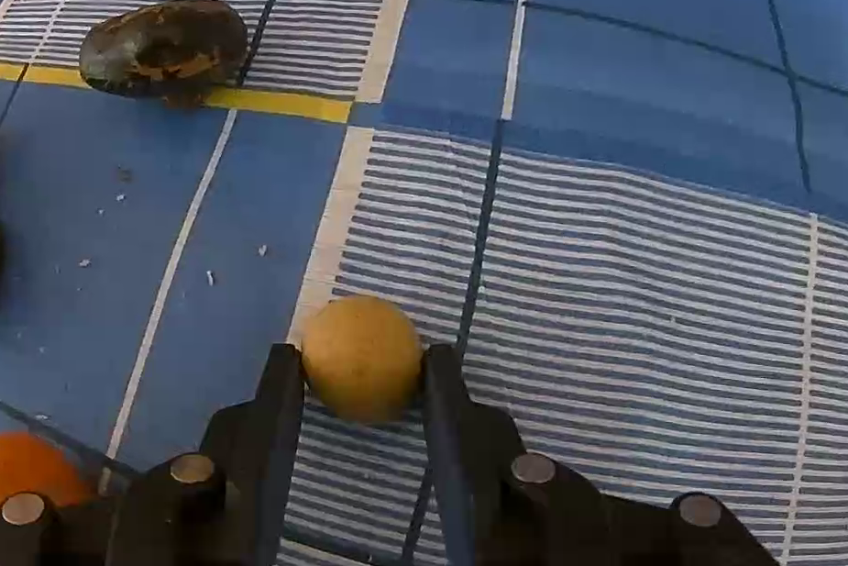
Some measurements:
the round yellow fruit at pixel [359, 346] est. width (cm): 2.3
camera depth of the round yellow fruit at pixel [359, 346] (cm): 11.0
